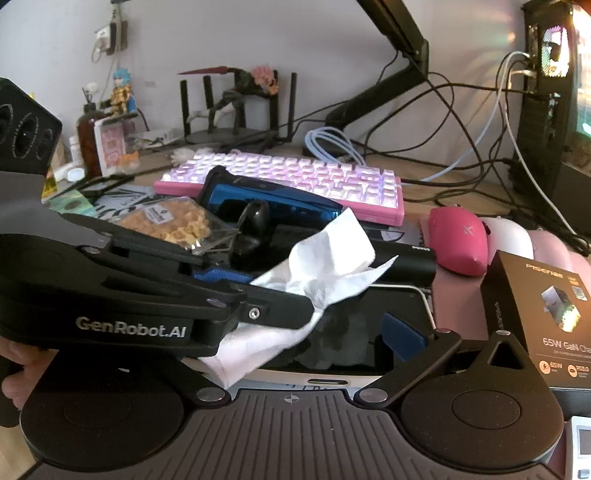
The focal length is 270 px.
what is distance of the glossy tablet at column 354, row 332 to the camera 156 mm
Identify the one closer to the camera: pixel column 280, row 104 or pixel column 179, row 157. pixel column 179, row 157
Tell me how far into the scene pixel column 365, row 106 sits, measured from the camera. 484 mm
